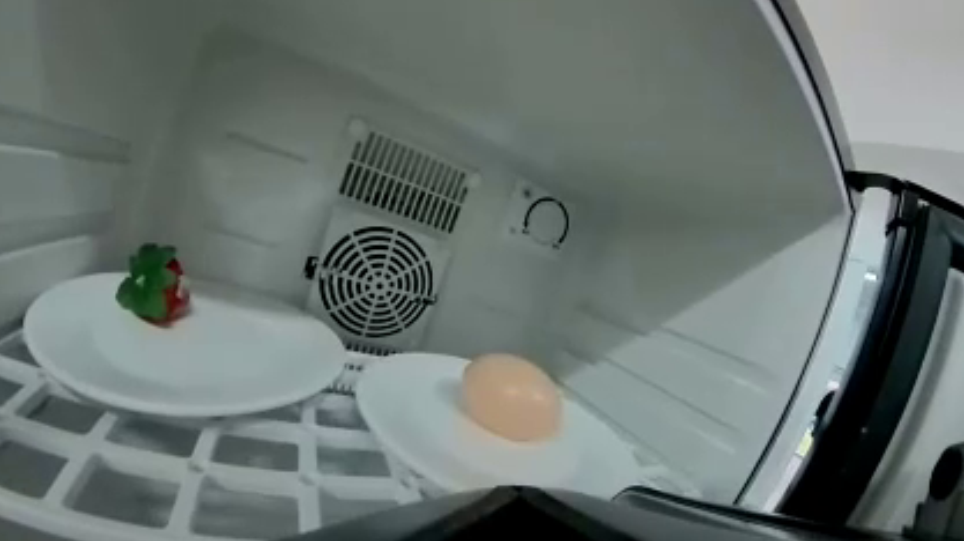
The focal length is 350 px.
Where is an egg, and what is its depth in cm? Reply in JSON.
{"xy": [509, 396], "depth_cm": 16.8}
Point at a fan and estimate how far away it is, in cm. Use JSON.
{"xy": [377, 283], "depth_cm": 22.7}
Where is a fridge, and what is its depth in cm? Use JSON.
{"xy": [470, 12], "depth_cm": 11.3}
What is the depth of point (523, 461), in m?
0.155
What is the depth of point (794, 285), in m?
0.173
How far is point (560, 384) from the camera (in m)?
0.309
